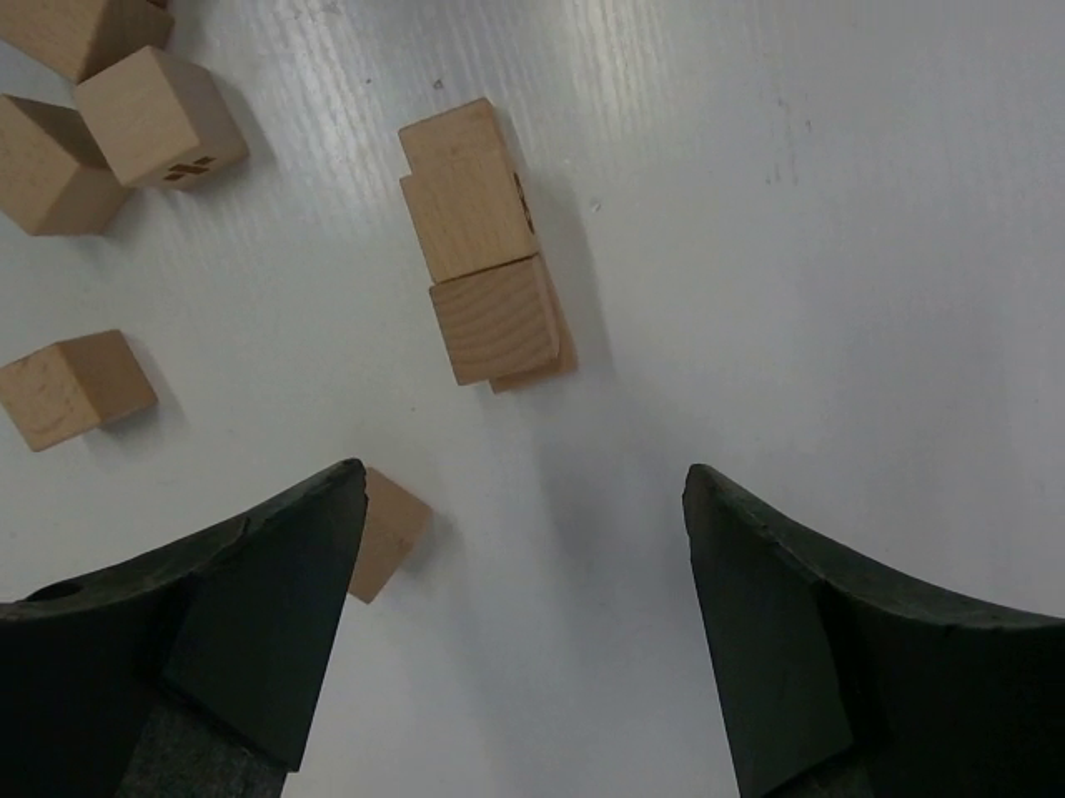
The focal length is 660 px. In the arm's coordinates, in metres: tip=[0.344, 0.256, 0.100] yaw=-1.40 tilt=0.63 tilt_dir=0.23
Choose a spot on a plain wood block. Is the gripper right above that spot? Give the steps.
Plain wood block: at (496, 320)
Where the gripper would land: (544, 387)
Error right in the picture ≈ -0.011 m
Error up in the picture ≈ 0.030 m
Picture right, in the arm's axes = (cos(yaw), sin(yaw)) = (cos(-1.40), sin(-1.40)) = (0.170, -0.985)
Picture up, in the arm's axes = (-sin(yaw), cos(yaw)) = (0.985, 0.170)
Move = error right · picture right + error up · picture up = -0.011 · (0.170, -0.985) + 0.030 · (0.985, 0.170) = (0.028, 0.016) m
Goal = tip + move = (0.344, 0.256) + (0.028, 0.016) = (0.372, 0.272) m
Distance to move = √(0.028² + 0.016²) = 0.032 m
Lined up (within 0.02 m)? 0.032 ≥ 0.02, so no
